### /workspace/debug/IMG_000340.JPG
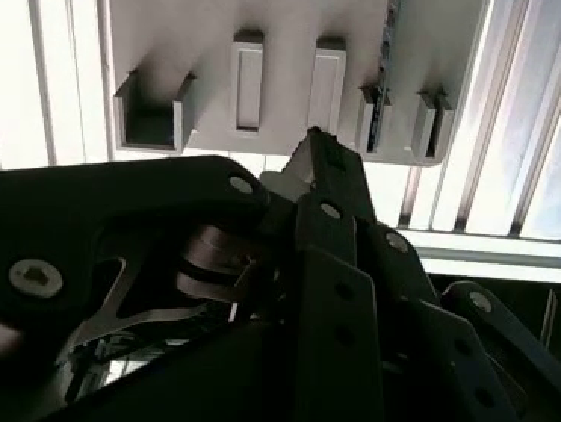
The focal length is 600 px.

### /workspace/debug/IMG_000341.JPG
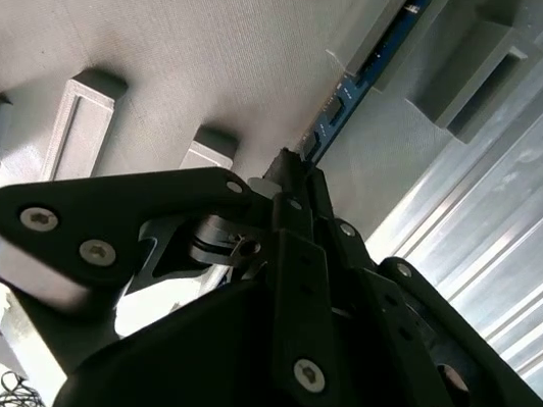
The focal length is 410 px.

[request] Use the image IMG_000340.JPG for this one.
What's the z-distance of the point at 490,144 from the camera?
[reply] Looks like 38.4cm.
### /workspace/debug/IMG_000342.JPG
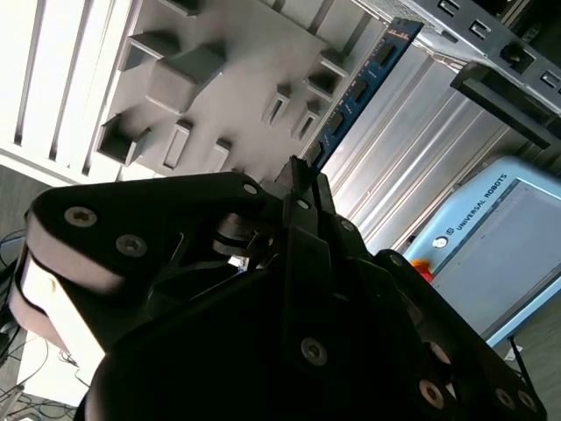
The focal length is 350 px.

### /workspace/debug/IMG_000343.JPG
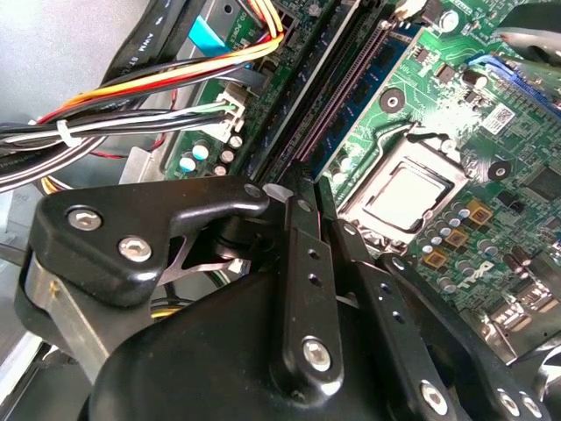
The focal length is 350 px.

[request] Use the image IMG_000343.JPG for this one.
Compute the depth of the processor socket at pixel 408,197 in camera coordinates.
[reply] Roughly 18.7cm from the viewpoint.
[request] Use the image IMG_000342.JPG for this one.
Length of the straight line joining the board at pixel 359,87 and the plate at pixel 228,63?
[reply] That's roughly 23.4cm.
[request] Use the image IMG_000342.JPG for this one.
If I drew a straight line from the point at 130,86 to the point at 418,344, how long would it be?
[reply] Roughly 37.4cm.
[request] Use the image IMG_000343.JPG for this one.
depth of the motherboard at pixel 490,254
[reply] Somewhere near 21.3cm.
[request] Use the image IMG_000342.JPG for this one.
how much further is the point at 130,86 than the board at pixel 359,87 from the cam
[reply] The gap is 20.9cm.
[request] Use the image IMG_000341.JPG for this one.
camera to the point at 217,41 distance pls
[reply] About 14.3cm.
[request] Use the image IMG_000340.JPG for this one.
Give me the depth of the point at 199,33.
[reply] It's 34.6cm away.
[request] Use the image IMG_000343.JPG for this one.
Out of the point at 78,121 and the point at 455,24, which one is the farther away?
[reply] I think the point at 455,24.
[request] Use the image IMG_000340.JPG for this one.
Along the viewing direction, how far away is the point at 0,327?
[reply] Estimated at 6.9cm.
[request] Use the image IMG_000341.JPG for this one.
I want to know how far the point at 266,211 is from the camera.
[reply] Around 12.1cm.
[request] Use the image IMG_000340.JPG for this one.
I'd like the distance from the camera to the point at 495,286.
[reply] It's about 147.7cm away.
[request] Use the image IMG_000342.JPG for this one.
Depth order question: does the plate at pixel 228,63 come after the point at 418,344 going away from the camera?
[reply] yes
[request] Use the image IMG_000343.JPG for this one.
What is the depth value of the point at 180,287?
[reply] Estimated at 24.2cm.
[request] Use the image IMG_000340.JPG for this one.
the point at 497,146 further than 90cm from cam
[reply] no
